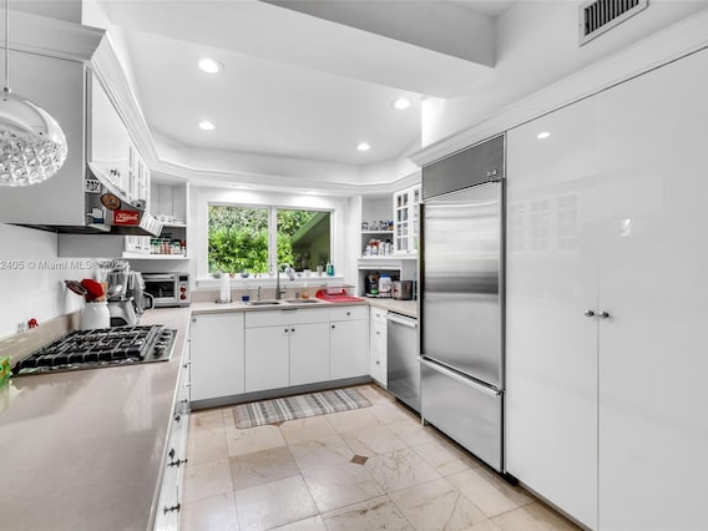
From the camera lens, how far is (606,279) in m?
1.48

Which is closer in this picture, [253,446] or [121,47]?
[121,47]

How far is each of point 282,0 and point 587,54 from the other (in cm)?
135

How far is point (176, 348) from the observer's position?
1820 millimetres

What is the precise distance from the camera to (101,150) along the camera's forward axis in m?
1.58

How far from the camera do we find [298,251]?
445 centimetres

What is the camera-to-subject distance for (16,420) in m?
0.96

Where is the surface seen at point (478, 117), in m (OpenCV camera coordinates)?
(0.76, -0.91, 2.17)

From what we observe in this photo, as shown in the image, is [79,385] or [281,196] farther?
[281,196]

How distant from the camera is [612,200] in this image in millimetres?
1445

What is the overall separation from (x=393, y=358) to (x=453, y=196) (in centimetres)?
164

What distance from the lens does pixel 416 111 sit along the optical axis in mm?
2926

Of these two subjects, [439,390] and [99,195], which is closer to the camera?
[99,195]

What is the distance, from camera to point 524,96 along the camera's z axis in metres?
1.84

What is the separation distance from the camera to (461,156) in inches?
91.6

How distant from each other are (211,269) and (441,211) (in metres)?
2.69

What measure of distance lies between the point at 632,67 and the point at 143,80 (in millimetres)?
2759

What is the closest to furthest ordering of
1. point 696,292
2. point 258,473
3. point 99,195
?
point 696,292 → point 99,195 → point 258,473

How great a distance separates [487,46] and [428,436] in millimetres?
2617

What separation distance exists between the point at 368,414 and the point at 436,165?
211cm

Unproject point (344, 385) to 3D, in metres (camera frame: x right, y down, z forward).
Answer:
(-0.09, 1.25, 3.71)

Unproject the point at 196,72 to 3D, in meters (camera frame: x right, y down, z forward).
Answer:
(-1.02, -1.25, 2.35)

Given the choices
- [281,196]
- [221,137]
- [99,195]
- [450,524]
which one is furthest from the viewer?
[281,196]
